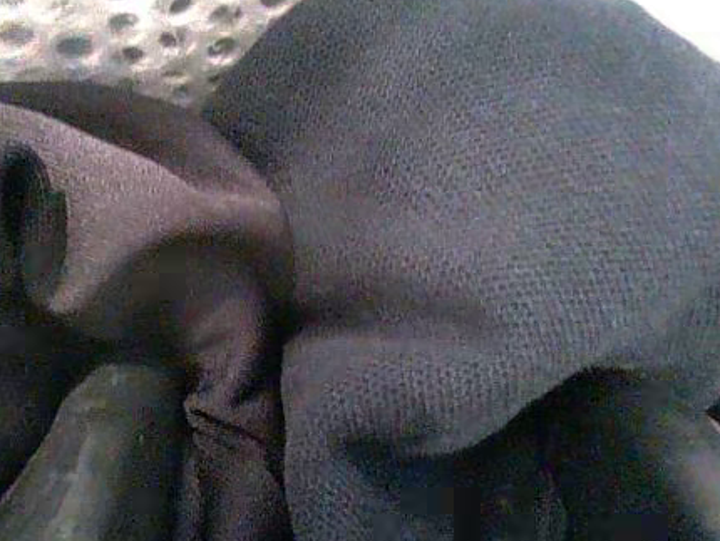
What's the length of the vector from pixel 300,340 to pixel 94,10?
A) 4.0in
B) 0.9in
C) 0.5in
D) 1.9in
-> D)
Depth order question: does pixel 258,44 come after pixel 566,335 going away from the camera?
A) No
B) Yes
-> B)
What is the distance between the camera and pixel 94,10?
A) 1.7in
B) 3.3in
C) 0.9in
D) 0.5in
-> B)
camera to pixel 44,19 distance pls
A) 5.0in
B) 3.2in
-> B)
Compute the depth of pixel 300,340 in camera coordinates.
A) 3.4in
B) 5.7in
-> A)
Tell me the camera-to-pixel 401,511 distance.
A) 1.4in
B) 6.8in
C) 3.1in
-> C)
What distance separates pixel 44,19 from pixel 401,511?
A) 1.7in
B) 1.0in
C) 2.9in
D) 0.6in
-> C)
